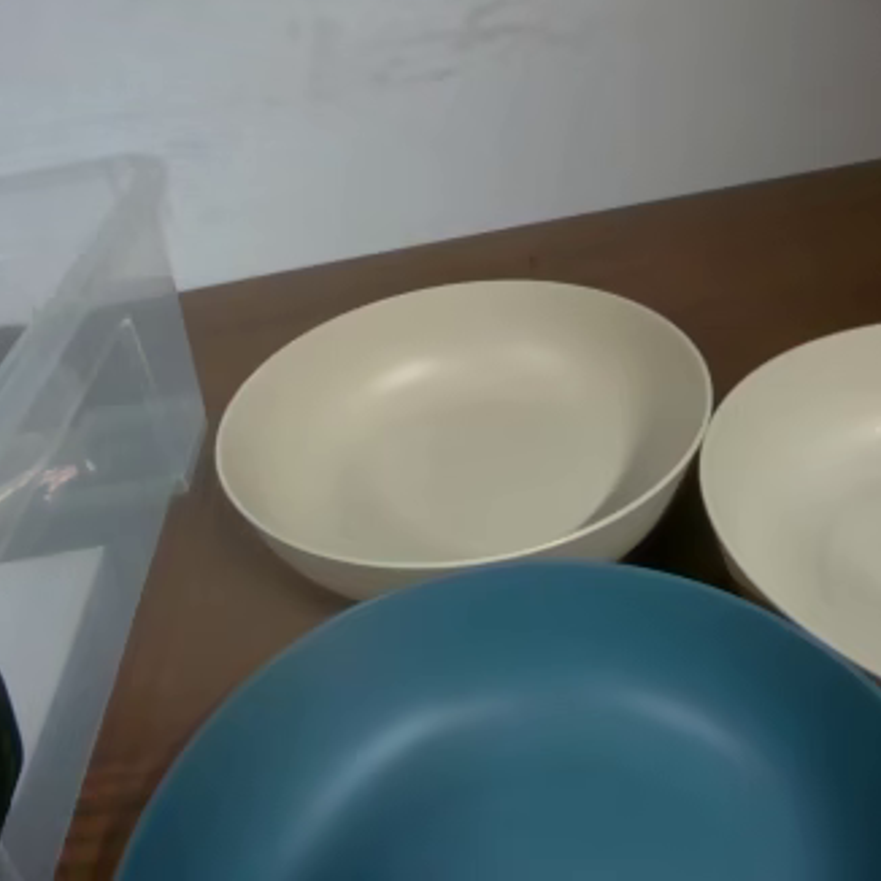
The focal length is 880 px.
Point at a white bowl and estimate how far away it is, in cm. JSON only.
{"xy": [463, 433], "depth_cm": 42.3}
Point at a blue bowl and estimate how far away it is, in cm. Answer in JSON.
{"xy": [547, 720], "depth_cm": 27.3}
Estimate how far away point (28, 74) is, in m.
0.538
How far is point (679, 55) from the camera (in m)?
0.573
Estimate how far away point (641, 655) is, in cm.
26.7
